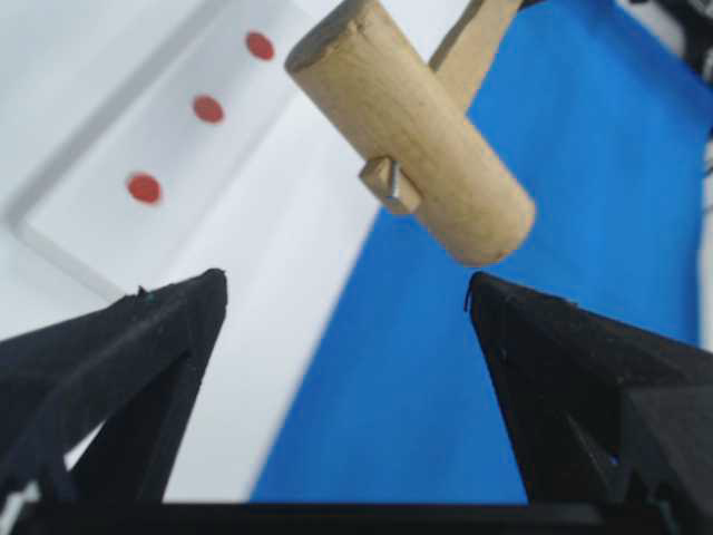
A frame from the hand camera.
Report the depth value at the surface at (x=182, y=193).
around 14.1 inches
The surface at (x=361, y=366) or the surface at (x=679, y=426), farther from camera?
the surface at (x=361, y=366)
How distant is the surface at (x=148, y=289) from the surface at (x=361, y=366)?
around 5.1 inches
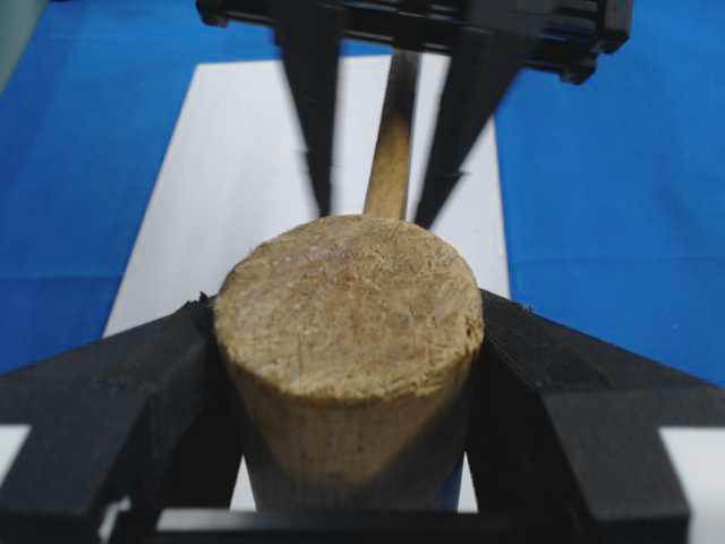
Report the depth value at the surface at (x=646, y=145).
around 18.8 inches
The surface at (x=223, y=85) or the surface at (x=48, y=328), farther from camera?
the surface at (x=223, y=85)
How distant is the surface at (x=48, y=328) from the surface at (x=646, y=145)?
around 15.6 inches
